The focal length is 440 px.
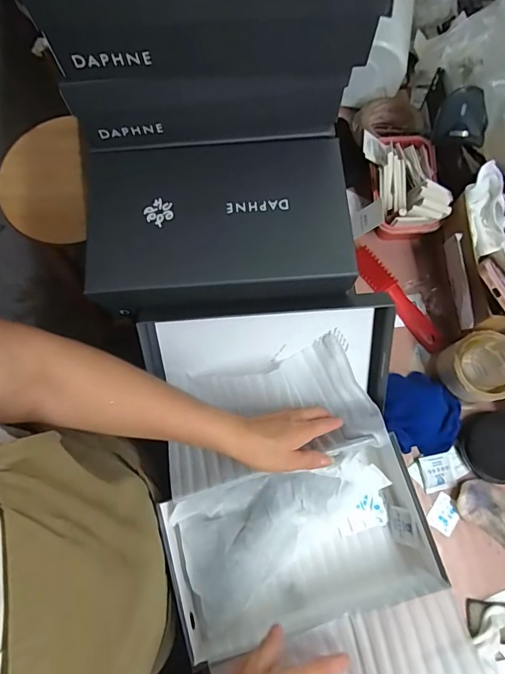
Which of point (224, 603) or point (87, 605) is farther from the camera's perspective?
point (224, 603)

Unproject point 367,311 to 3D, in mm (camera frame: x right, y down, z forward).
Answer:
(142, -32, 541)

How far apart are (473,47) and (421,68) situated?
11.9cm

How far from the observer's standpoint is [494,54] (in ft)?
1.694

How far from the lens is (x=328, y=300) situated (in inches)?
21.05

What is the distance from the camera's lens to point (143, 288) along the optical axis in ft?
1.559

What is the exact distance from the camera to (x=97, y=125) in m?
0.483

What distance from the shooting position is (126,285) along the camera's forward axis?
0.474 m

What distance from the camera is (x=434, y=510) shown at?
584 mm

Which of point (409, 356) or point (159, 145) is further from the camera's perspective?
point (409, 356)

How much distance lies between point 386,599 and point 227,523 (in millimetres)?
194

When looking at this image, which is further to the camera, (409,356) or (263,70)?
(409,356)

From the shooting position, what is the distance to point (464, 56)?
2.121 feet

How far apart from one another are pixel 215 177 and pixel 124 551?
401 millimetres

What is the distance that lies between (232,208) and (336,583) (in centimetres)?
47.5

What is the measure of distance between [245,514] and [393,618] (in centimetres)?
26.0

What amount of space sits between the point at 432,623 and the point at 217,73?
2.248ft

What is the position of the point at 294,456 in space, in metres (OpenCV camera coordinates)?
(0.046, 0.129, 0.474)

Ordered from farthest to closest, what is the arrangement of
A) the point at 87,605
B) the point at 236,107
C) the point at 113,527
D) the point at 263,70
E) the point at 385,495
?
the point at 385,495 → the point at 236,107 → the point at 263,70 → the point at 113,527 → the point at 87,605

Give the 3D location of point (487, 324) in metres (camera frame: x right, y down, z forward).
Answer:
(0.307, -0.016, 0.570)

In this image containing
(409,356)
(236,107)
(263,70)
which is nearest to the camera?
(263,70)

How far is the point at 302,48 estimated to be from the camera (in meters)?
0.409

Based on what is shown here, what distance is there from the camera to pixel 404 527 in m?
0.545
